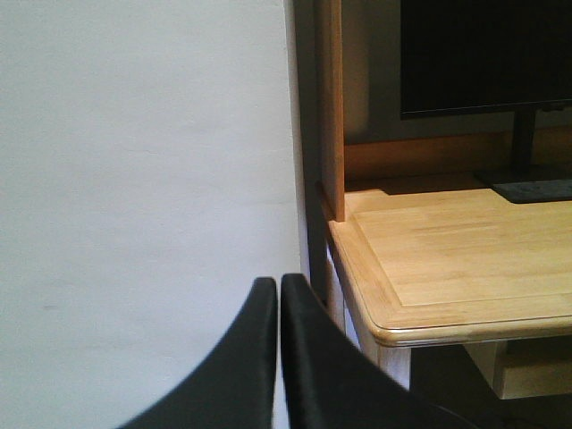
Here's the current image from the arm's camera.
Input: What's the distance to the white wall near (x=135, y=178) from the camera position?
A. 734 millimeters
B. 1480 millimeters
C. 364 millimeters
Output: A.
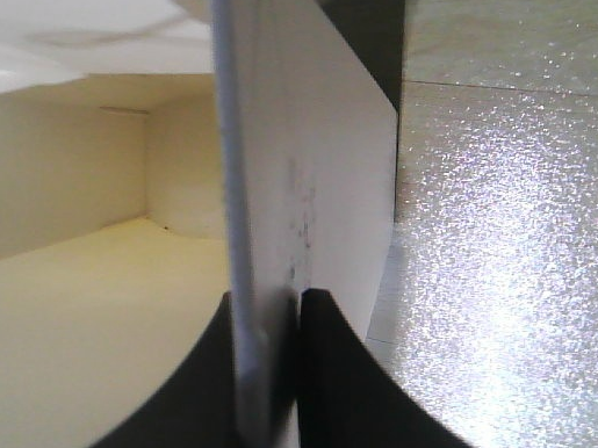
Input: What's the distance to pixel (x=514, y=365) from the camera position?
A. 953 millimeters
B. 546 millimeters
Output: B.
